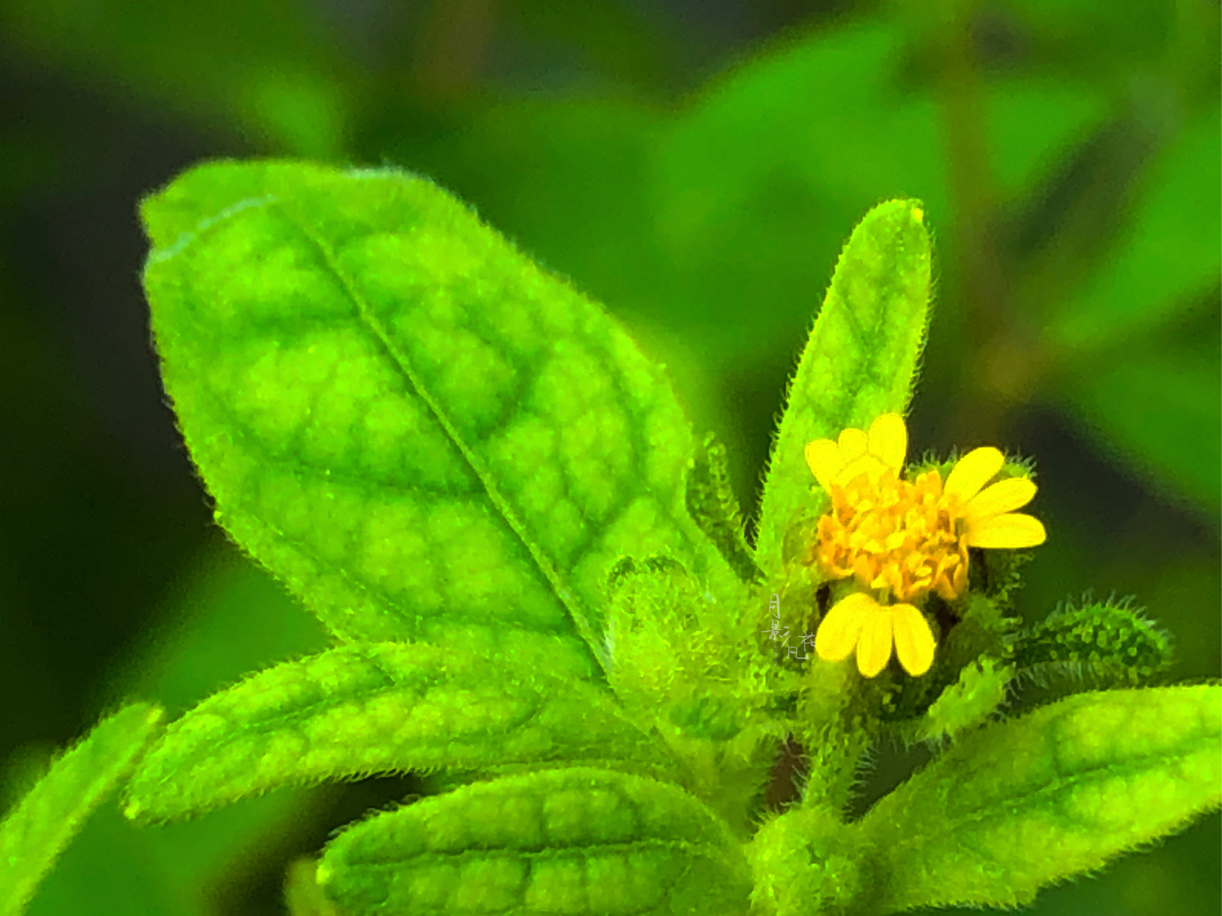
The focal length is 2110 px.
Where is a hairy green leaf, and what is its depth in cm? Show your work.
Pixel: (407, 402)
Opposite edges: (143, 211), (705, 568)
Apparent size = sqrt((705 - 143)^2 + (568 - 211)^2) = 666 px
True size: about 2.7 cm
Depth = focal length * true size / apparent size = 2110 * 2.7 / 666 = 8.6 cm
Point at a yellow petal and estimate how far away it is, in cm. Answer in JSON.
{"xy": [1007, 531], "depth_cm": 7.2}
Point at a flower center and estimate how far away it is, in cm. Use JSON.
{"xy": [893, 537], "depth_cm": 7.1}
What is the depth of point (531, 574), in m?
0.09
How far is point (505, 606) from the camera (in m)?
0.09
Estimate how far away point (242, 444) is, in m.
0.08
